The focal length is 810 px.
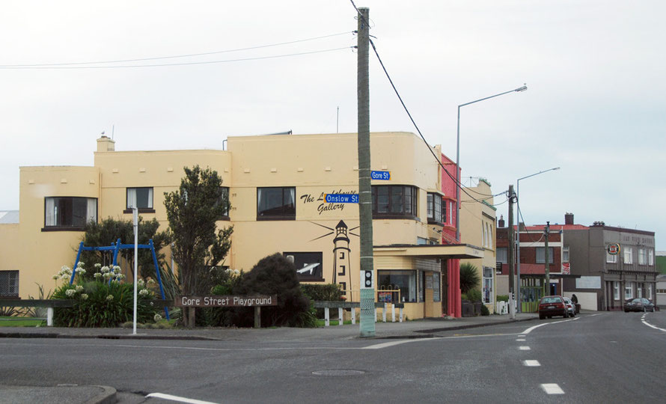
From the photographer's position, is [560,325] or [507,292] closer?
[560,325]

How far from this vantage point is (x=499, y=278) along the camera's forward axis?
7488 cm

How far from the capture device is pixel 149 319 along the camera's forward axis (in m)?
24.8

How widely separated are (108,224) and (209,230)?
48.0 feet

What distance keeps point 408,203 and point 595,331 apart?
1427cm

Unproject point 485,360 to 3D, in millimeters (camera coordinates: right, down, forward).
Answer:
(2444, 2552, 13031)

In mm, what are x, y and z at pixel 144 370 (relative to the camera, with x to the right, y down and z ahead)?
(-2826, 2524, 12148)

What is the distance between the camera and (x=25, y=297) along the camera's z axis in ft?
124

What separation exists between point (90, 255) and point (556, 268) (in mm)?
52618

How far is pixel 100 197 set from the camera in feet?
127

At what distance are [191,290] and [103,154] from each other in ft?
54.3

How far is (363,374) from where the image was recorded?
11328 millimetres

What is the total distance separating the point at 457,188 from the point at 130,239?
51.1ft

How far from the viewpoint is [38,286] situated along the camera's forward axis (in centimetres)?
3684

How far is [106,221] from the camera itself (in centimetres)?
3716

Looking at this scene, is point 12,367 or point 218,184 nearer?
point 12,367

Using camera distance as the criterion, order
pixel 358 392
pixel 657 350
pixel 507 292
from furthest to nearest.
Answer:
pixel 507 292, pixel 657 350, pixel 358 392

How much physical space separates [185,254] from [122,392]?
1401cm

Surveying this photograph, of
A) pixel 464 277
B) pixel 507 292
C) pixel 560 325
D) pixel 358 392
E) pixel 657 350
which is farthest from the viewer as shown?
pixel 507 292

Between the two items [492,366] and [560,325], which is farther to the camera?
[560,325]

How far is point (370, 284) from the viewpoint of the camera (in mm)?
21266

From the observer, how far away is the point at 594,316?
51.6m

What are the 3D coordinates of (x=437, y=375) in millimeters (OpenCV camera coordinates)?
(1424, 2363, 11078)
